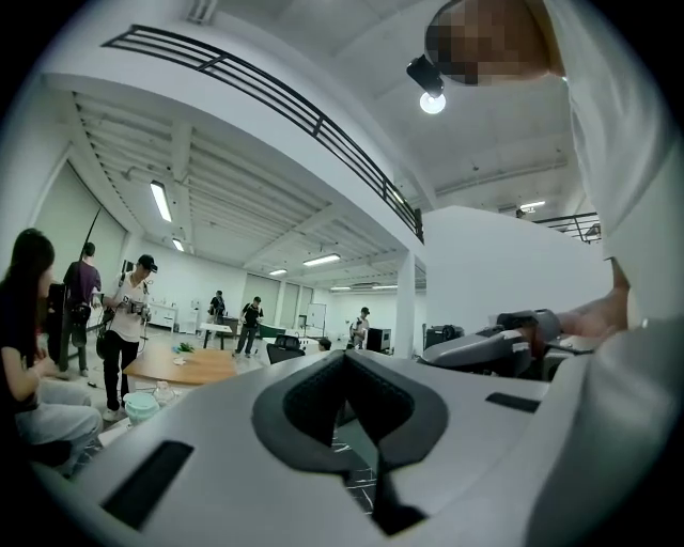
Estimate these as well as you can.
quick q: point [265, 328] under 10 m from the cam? Yep
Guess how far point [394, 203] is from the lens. 3.07 m
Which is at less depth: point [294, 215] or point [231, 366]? Point [231, 366]
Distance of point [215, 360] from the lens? 1.45 m
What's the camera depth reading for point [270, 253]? 4.10 m
